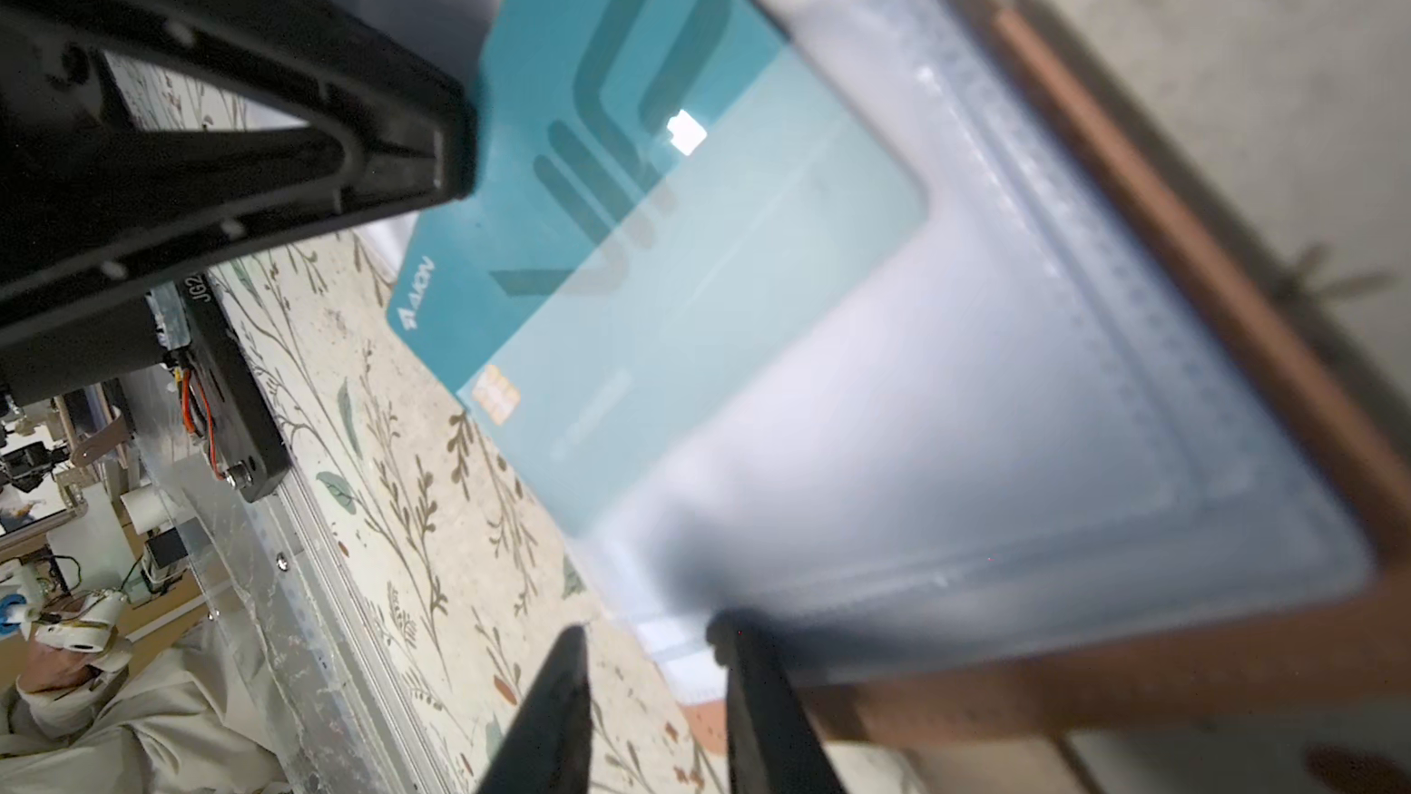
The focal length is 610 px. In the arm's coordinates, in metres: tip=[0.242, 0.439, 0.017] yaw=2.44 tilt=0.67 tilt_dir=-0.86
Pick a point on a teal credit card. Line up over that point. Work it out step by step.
Teal credit card: at (686, 205)
Spot straight below the gripper: (695, 640)
Gap right in the image ≈ 0.001 m
Gap up in the image ≈ 0.067 m
Image right, in the arm's axes = (cos(yaw), sin(yaw)) = (cos(2.44), sin(2.44)) = (-0.764, 0.645)
Image up, in the arm's axes = (-sin(yaw), cos(yaw)) = (-0.645, -0.764)
Move = gap right × image right + gap up × image up = 0.001 × (-0.764, 0.645) + 0.067 × (-0.645, -0.764) = (-0.044, -0.051) m
Goal = tip + move = (0.242, 0.439) + (-0.044, -0.051) = (0.198, 0.388) m
Distance to move = √((-0.044)² + (-0.051)²) = 0.067 m
Lined up to begin with (within 0.02 m)? 0.067 ≥ 0.02, so no
